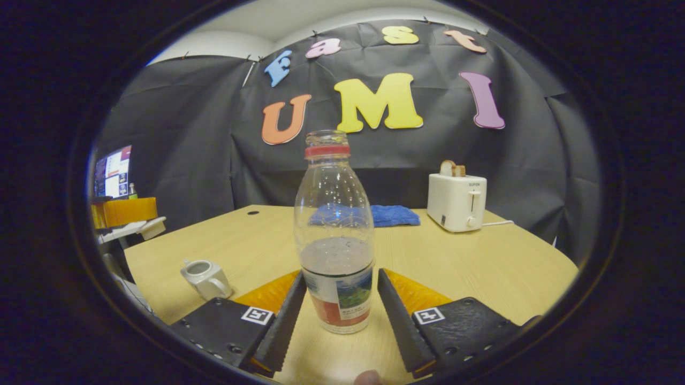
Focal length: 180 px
The white toaster located at column 456, row 202 sits 37 centimetres from the camera.
The Euclidean distance from point column 365, row 229 to the white toaster located at column 456, row 202 measures 37 centimetres.
Measured from the camera, point column 298, row 152 is 77 centimetres away.
In the depth comparison of point column 273, row 115 and point column 471, row 160, the closer one is point column 471, row 160.
